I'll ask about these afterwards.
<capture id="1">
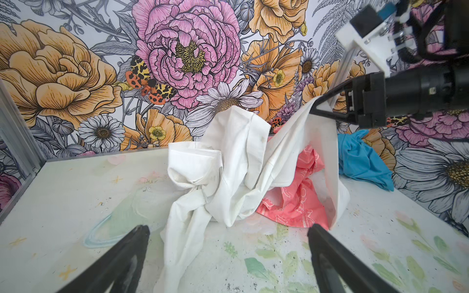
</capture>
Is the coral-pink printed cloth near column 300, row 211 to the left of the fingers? No.
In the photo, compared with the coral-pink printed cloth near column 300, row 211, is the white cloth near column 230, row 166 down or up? Up.
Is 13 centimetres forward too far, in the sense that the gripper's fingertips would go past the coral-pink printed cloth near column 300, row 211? No.
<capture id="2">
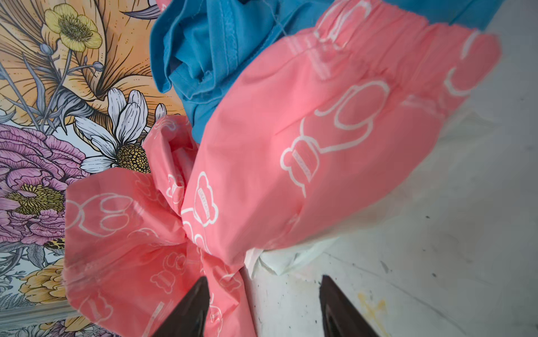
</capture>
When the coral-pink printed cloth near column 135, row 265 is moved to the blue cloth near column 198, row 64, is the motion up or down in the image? Up.
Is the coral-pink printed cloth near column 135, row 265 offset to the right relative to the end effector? No.
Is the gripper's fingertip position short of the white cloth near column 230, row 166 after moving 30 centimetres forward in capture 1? No.
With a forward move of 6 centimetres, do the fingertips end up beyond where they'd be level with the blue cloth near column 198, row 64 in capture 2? No.
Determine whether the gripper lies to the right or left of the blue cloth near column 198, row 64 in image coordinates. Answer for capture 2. Right.
